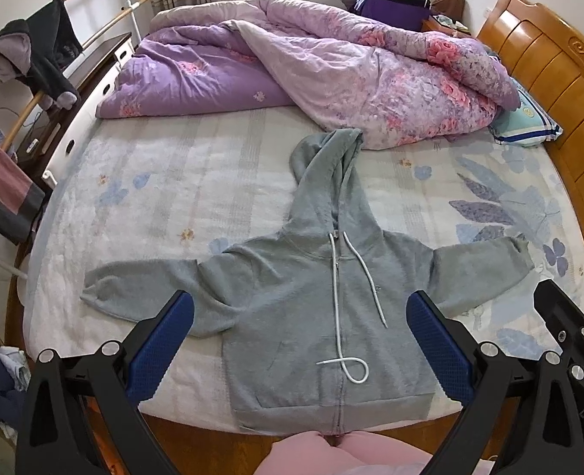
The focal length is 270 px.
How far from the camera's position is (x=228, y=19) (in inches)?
35.31

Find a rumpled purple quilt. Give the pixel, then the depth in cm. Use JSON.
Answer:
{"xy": [301, 70], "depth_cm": 68.8}

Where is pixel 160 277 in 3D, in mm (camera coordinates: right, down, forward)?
(-308, 97, 565)

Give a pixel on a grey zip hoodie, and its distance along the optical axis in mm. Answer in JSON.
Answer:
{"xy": [301, 308], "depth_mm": 538}

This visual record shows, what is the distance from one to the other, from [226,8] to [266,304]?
1.277 m

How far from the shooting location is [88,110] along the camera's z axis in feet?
4.114

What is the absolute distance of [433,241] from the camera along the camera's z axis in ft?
1.978

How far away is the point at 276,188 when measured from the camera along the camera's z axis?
66.7 centimetres

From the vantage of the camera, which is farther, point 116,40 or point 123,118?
point 116,40

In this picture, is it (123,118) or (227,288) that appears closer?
(227,288)

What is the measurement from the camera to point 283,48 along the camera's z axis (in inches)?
26.84

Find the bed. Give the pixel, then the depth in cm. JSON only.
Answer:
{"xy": [150, 199], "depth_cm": 65.3}

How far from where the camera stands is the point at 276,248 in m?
0.584

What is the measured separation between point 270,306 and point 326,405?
9.34 inches

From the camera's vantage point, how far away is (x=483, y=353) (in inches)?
2.69

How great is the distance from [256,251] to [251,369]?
0.255 m

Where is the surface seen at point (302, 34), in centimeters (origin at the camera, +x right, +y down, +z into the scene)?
(3.9, -90.6, 94.1)

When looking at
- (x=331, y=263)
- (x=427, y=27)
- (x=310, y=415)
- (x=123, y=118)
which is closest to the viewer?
(x=310, y=415)

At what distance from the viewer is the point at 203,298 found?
53.8 centimetres

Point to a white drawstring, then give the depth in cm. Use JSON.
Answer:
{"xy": [339, 341], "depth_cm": 50.5}

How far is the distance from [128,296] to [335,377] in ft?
1.652
